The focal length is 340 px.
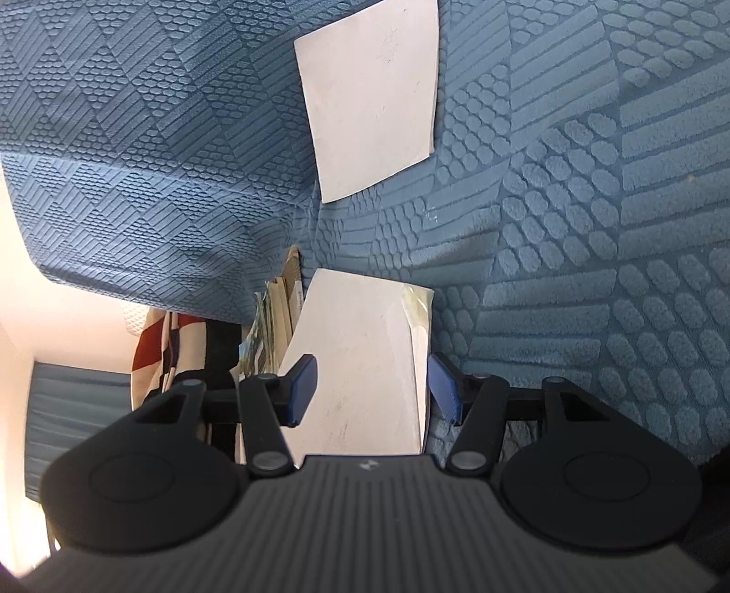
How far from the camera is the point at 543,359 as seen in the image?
12.5 cm

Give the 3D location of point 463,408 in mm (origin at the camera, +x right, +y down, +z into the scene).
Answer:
(27, 36, 93)

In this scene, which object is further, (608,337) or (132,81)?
(132,81)

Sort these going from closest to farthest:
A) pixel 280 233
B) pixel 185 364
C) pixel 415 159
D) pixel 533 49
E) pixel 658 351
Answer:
1. pixel 658 351
2. pixel 533 49
3. pixel 415 159
4. pixel 280 233
5. pixel 185 364

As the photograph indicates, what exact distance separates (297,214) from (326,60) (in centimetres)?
18.4

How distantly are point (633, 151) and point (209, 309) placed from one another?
60.3 centimetres

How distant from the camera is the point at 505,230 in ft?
0.49

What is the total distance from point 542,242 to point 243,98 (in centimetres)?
30.6

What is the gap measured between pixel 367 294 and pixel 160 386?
631 mm

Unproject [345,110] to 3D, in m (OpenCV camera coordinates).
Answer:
(-0.024, -0.171, 0.298)

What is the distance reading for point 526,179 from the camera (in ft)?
0.46

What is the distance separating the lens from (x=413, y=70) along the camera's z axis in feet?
0.72

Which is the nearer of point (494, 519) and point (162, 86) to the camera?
point (494, 519)

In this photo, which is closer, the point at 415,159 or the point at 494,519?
the point at 494,519

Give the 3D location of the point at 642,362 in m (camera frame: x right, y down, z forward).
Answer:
(0.093, 0.026, 0.086)

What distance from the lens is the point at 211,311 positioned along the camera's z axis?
0.55 metres

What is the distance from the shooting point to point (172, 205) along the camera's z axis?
0.37 m

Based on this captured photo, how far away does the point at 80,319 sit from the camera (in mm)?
1746

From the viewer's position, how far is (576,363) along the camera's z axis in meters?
0.11

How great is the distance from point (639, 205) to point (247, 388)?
145mm

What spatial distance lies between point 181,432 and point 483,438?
6.5cm

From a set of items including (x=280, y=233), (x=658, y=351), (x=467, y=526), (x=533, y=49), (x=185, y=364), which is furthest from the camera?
(x=185, y=364)

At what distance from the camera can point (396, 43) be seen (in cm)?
23.3
